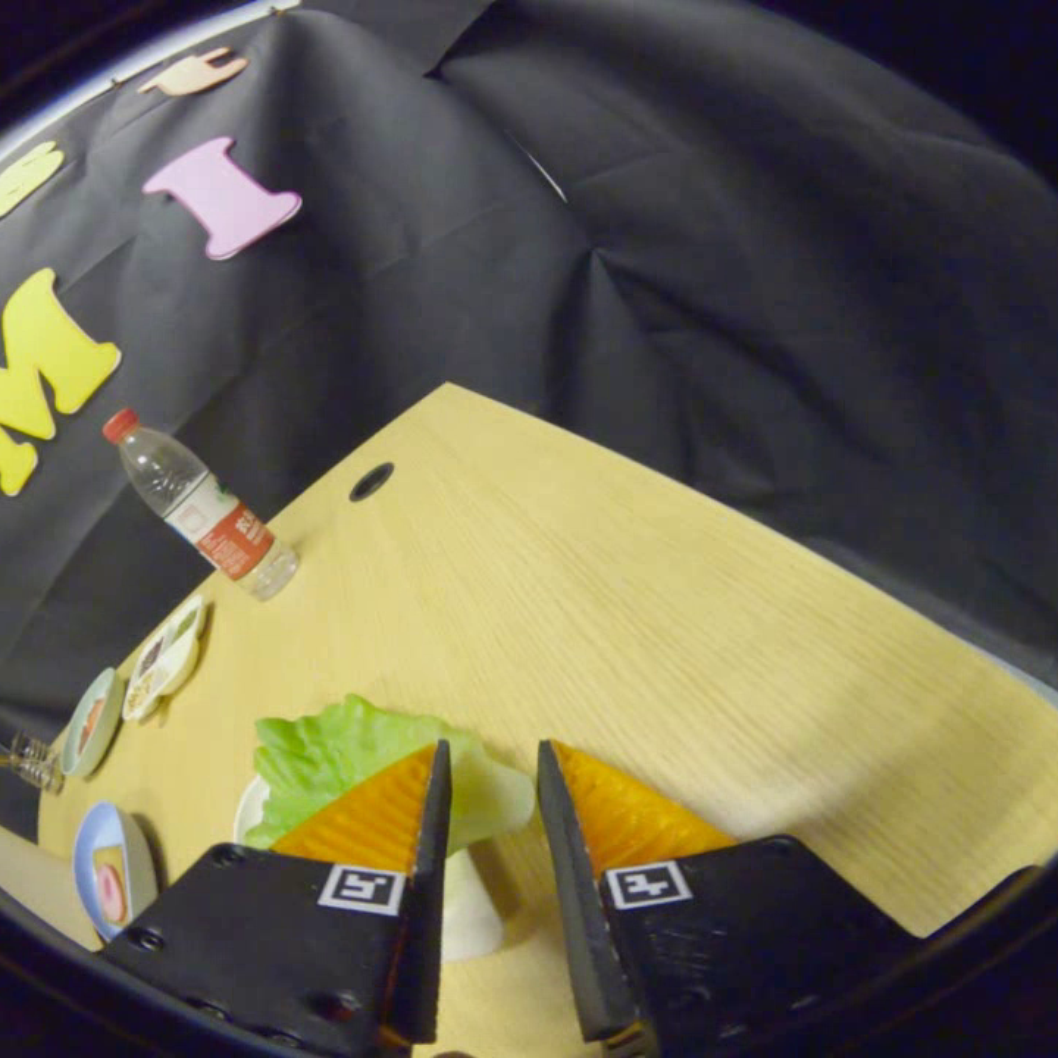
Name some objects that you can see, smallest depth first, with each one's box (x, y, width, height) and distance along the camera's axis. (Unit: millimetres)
- green lettuce leaf: [244, 694, 291, 158], 162 mm
- plastic water bottle: [103, 409, 195, 191], 311 mm
- white plate: [123, 595, 87, 126], 402 mm

